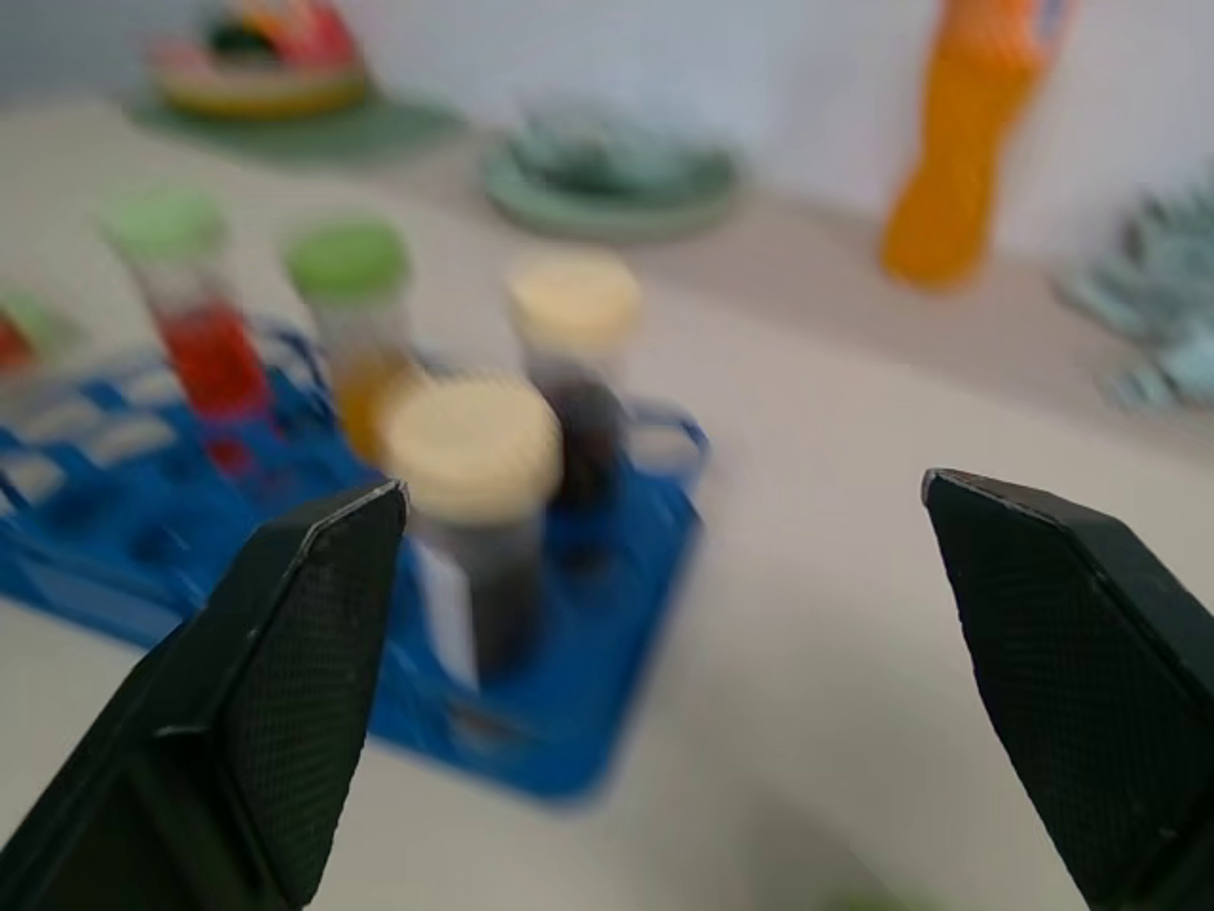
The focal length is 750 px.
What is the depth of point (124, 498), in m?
0.240
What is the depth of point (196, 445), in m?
0.262
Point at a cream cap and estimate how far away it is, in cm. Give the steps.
Position in the image: (475, 445)
Edge pixels: (381, 454), (558, 447)
Span in pixels = sqrt((558 - 381)^2 + (454 - 447)^2) = 177 px
True span ≈ 3.5 cm
Depth = focal length * true span / span in pixels = 750 * 3.5 / 177 = 14.8 cm
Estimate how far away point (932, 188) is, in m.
0.436
